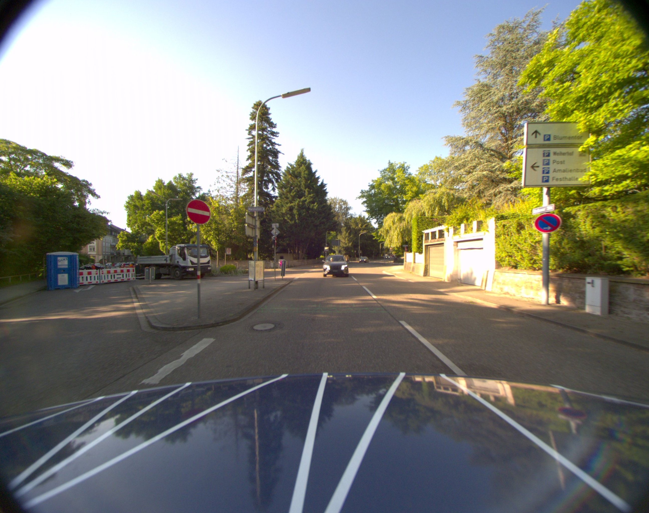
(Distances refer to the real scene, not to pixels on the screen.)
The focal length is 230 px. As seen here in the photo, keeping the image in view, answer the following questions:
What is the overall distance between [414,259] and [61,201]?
29.5 metres

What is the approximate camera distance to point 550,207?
9151 mm

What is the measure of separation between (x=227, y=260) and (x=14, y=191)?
20440mm

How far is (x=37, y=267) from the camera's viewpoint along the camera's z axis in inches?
946

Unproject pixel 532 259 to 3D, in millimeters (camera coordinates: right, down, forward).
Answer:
(7439, -1, 8198)

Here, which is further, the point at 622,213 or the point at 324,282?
the point at 324,282

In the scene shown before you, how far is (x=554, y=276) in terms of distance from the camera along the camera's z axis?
25.4ft

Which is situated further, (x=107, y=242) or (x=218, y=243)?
(x=107, y=242)

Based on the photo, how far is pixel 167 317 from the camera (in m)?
6.45

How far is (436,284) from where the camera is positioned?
13.8 m

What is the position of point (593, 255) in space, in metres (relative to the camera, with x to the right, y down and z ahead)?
(7.32, -0.09, 6.23)

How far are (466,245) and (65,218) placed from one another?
30591 millimetres

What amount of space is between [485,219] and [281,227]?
87.0 ft

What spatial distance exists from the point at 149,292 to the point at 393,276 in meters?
16.0

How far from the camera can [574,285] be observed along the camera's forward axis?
6.68 metres

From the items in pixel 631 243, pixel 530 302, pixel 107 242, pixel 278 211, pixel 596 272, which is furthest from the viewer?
pixel 107 242

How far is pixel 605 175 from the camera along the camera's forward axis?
556 centimetres

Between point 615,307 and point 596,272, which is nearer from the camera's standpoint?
point 615,307

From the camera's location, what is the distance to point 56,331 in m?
5.64

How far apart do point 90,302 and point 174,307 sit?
212 inches

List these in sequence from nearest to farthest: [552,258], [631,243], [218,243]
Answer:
1. [631,243]
2. [552,258]
3. [218,243]

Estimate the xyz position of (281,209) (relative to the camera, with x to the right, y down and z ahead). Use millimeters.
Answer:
(-6862, -7576, 34970)

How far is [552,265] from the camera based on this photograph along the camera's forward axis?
7.26 meters
